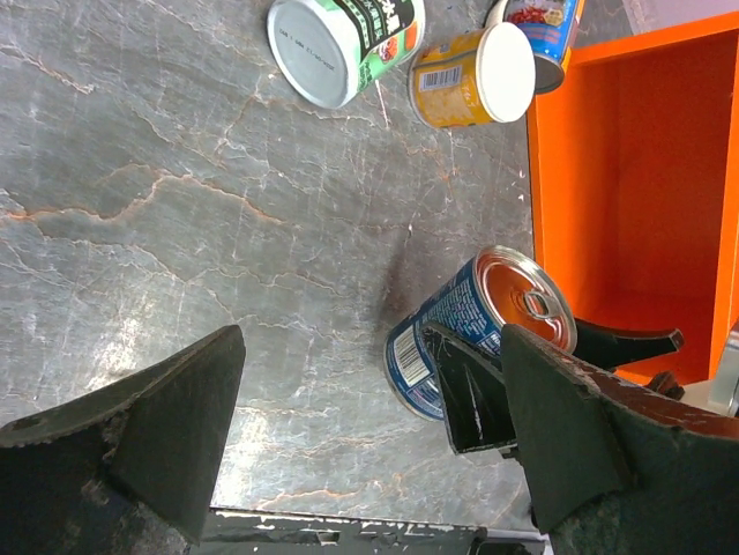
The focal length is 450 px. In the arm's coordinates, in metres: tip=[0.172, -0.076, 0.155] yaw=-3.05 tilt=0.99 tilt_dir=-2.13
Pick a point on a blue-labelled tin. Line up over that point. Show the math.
Blue-labelled tin: pixel (501, 288)
Going straight down, the gripper lands at: (193, 283)
Gap right in the image ≈ 0.145 m
Gap up in the image ≈ -0.007 m
Image right, in the arm's axes = (cos(yaw), sin(yaw)) = (cos(-3.05), sin(-3.05)) = (-0.996, -0.091)
Image up, in the arm's axes = (-sin(yaw), cos(yaw)) = (0.091, -0.996)
Move = gap right · image right + gap up · image up = 0.145 · (-0.996, -0.091) + (-0.007) · (0.091, -0.996) = (-0.145, -0.006) m
Target = tip + move = (0.172, -0.076) + (-0.145, -0.006) = (0.027, -0.082) m
Length of the move = √((-0.145)² + (-0.006)²) = 0.145 m
Lined up before the move (within 0.02 m)? 0.145 ≥ 0.02, so no
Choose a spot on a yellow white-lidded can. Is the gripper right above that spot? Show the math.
Yellow white-lidded can: pixel (476, 80)
Going straight down, the gripper lands at: (193, 283)
Gap right in the image ≈ 0.175 m
Gap up in the image ≈ 0.127 m
Image right, in the arm's axes = (cos(yaw), sin(yaw)) = (cos(-3.05), sin(-3.05)) = (-0.996, -0.091)
Image up, in the arm's axes = (-sin(yaw), cos(yaw)) = (0.091, -0.996)
Move = gap right · image right + gap up · image up = 0.175 · (-0.996, -0.091) + 0.127 · (0.091, -0.996) = (-0.163, -0.142) m
Target = tip + move = (0.172, -0.076) + (-0.163, -0.142) = (0.009, -0.218) m
Length of the move = √((-0.163)² + (-0.142)²) = 0.216 m
Lined up (within 0.02 m)? 0.216 ≥ 0.02, so no
